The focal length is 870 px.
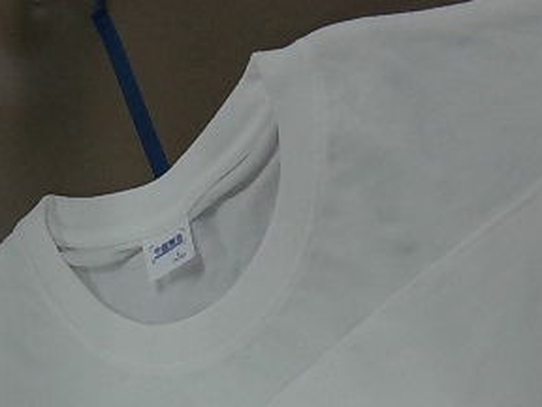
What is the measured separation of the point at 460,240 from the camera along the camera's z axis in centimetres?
36.3

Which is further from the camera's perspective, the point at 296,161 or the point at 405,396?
the point at 296,161

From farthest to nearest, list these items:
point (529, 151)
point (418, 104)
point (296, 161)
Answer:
1. point (296, 161)
2. point (418, 104)
3. point (529, 151)

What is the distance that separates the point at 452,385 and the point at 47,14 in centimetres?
30.1

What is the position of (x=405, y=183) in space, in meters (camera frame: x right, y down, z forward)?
(0.056, -0.008, 0.378)

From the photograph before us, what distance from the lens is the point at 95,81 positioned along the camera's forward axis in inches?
18.62

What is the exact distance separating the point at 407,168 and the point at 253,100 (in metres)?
0.086

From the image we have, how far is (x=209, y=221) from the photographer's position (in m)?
0.424

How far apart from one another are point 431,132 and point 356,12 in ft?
0.223

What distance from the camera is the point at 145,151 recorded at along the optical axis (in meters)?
0.450

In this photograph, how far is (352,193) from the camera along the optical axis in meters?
0.389

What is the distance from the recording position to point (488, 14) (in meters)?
0.373

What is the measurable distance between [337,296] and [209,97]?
12.2 centimetres

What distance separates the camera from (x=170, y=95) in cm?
44.8

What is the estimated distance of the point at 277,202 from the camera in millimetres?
407

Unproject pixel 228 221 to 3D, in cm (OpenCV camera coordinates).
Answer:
(-2.0, 0.9, 41.9)

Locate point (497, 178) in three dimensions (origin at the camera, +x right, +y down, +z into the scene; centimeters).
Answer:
(8.9, -0.9, 36.0)

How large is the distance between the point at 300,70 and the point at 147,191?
3.91 inches

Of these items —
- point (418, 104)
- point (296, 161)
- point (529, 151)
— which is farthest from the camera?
point (296, 161)

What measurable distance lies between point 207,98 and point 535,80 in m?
0.154

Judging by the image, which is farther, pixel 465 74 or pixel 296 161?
pixel 296 161

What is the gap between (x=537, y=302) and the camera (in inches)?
13.56

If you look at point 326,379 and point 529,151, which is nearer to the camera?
point 529,151
